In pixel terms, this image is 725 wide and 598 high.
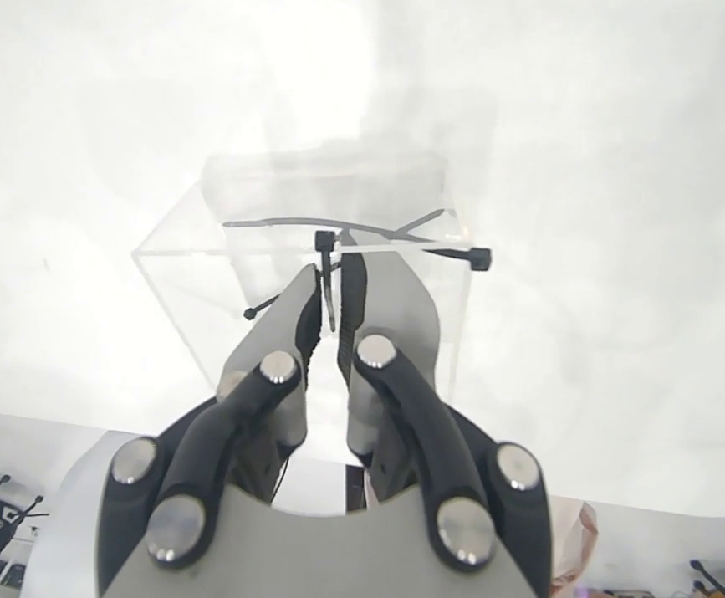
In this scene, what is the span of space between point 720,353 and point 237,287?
20.7cm

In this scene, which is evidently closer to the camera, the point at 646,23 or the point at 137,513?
the point at 137,513

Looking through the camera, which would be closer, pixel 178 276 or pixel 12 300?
pixel 178 276

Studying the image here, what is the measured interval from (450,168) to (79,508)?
0.566m

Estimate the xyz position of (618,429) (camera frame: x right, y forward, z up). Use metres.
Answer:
(0.140, 0.224, -0.069)

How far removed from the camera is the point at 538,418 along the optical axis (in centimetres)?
22.2

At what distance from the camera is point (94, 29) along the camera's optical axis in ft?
0.305

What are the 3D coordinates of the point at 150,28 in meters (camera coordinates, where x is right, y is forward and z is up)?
(-0.057, 0.092, 0.074)

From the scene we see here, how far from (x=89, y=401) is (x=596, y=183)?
0.319 metres

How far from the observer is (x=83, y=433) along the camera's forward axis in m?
2.081

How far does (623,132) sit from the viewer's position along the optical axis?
10.7 cm

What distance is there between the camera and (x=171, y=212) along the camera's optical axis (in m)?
0.136

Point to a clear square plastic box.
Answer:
(168, 265)

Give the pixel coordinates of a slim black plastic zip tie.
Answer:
(325, 243)

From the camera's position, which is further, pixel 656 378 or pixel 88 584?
pixel 88 584

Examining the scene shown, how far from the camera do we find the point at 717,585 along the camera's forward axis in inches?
108.03

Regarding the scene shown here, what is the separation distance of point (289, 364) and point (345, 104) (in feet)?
0.244

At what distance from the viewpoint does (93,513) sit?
0.439 meters

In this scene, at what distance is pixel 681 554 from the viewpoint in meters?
2.470
